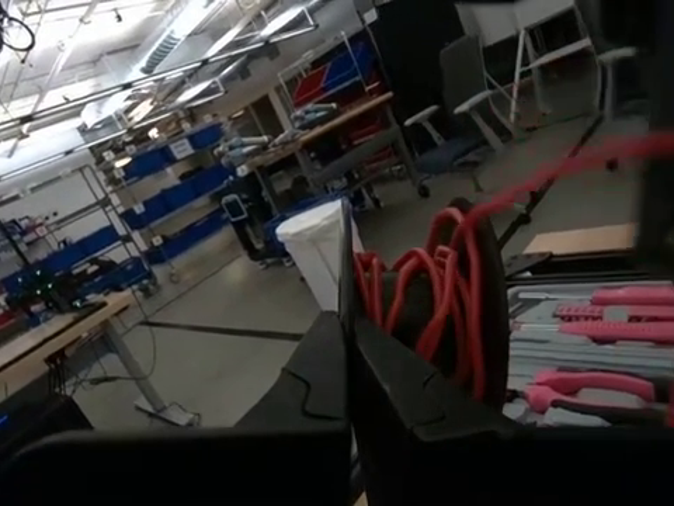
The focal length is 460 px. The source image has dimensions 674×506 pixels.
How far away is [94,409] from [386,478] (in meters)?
3.488

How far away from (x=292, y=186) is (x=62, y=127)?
10.912 feet

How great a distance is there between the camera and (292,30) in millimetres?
5597

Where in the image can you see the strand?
[593,160]

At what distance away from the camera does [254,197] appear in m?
3.839

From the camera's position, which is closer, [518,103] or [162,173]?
[518,103]

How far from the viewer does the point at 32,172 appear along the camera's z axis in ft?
15.633

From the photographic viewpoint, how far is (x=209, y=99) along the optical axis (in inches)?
223.42

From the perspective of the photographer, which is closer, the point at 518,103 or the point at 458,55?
the point at 458,55

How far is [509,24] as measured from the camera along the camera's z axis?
13.674 ft

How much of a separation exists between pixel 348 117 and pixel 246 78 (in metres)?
2.854

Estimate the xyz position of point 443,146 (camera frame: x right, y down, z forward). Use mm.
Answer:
(699, -703, 3058)

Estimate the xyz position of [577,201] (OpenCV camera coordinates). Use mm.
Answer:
(1414, -301, 2736)

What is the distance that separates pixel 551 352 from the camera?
1.496 ft

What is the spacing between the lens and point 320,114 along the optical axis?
3691 millimetres

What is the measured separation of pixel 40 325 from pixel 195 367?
97.3cm

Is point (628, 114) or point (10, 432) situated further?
point (628, 114)

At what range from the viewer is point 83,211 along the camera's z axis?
4868 millimetres
